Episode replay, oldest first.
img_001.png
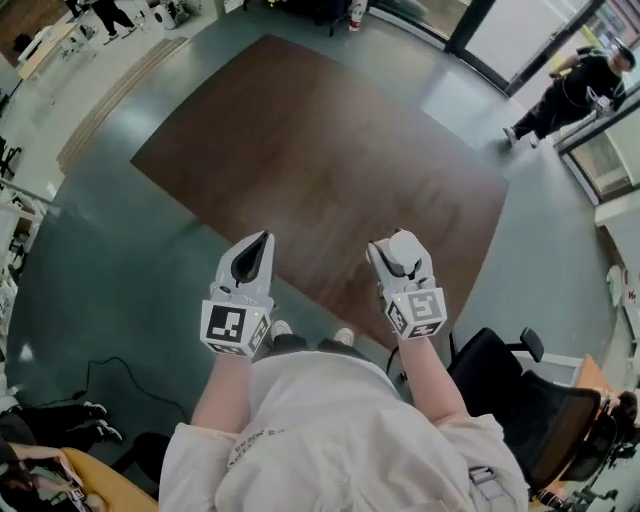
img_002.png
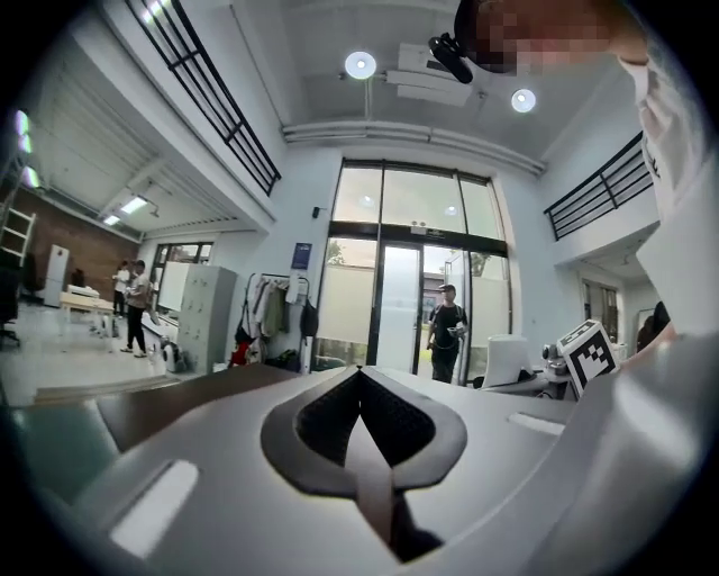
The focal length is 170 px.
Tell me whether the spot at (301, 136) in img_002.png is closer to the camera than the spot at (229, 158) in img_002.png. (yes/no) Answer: No.
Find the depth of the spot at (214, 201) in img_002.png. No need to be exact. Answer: 2.1 meters.
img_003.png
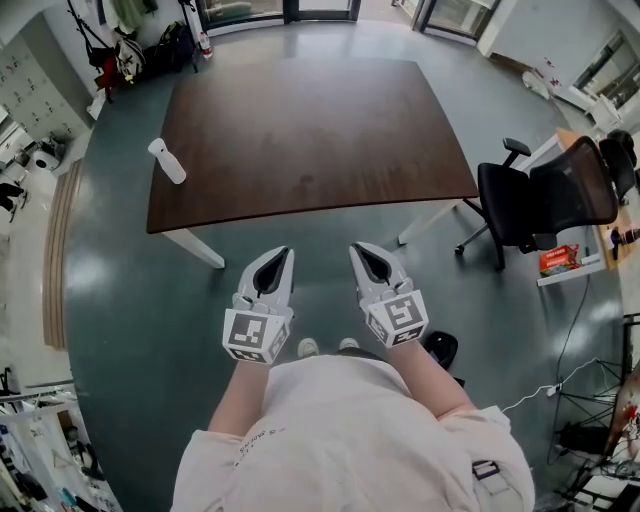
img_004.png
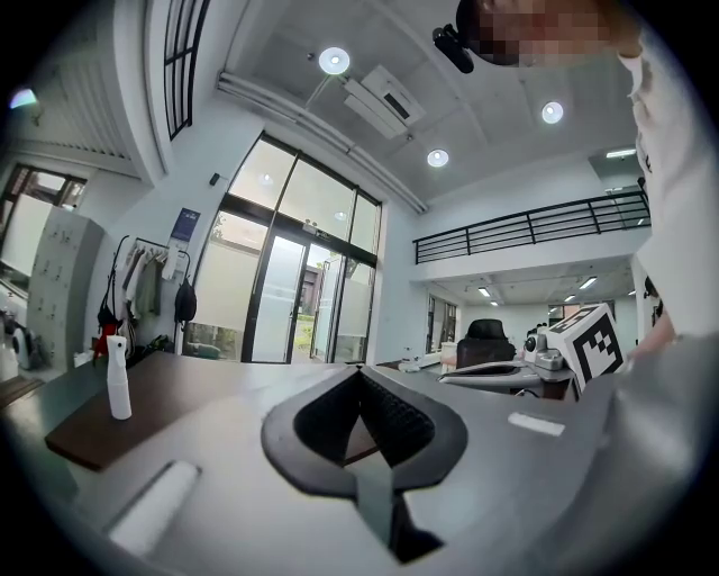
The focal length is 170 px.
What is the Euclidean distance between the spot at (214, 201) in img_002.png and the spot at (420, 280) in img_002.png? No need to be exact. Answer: 3.7 meters.
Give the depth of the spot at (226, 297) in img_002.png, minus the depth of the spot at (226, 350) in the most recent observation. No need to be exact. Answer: 0.3 meters.
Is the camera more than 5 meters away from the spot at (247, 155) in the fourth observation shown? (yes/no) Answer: No.
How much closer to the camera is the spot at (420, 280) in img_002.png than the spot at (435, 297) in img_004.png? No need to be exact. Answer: 3.2 meters.
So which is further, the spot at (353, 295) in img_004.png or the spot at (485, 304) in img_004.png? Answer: The spot at (485, 304) in img_004.png.
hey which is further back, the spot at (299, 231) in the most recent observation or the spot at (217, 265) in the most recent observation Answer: The spot at (299, 231) in the most recent observation.
